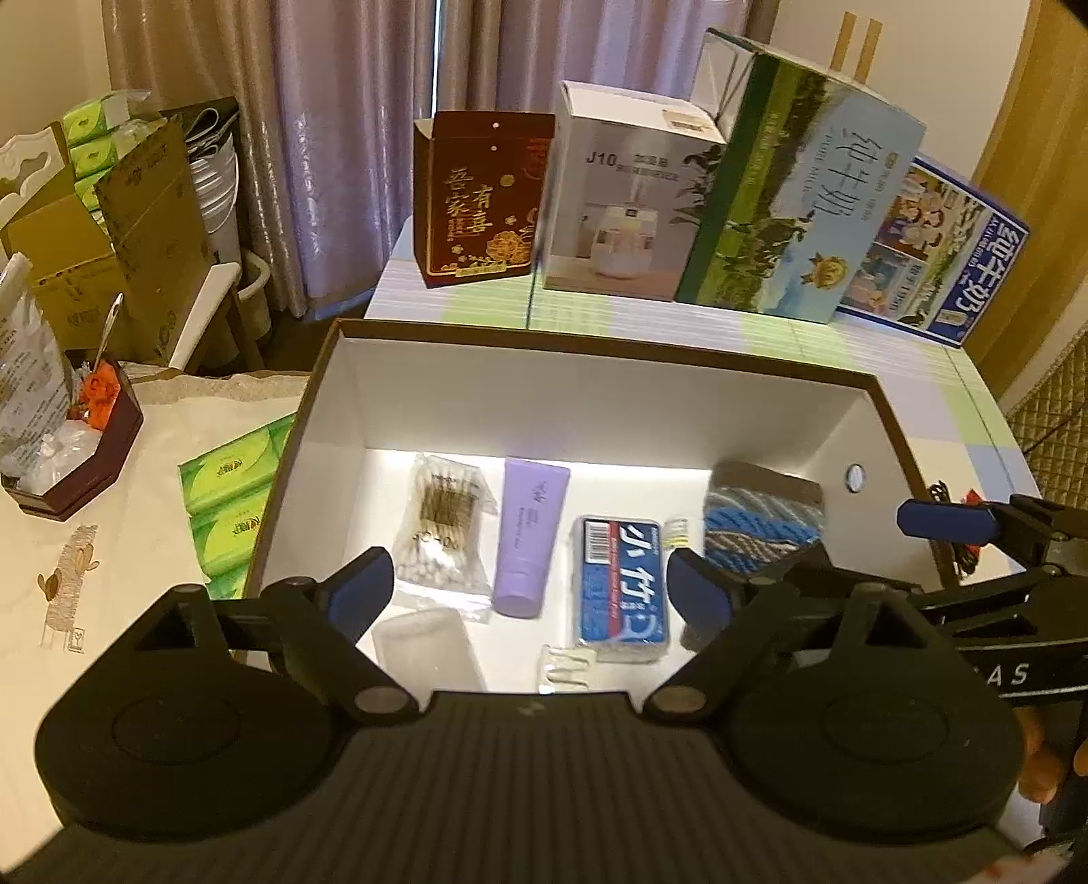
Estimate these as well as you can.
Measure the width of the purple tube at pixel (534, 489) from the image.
The width across the purple tube at pixel (534, 489) works out to 3.2 cm.
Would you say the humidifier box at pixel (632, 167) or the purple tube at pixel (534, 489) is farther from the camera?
As for the humidifier box at pixel (632, 167) and the purple tube at pixel (534, 489), the farther away is the humidifier box.
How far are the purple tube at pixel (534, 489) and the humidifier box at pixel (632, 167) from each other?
Taking depth into account, the purple tube at pixel (534, 489) and the humidifier box at pixel (632, 167) are 27.3 cm apart.
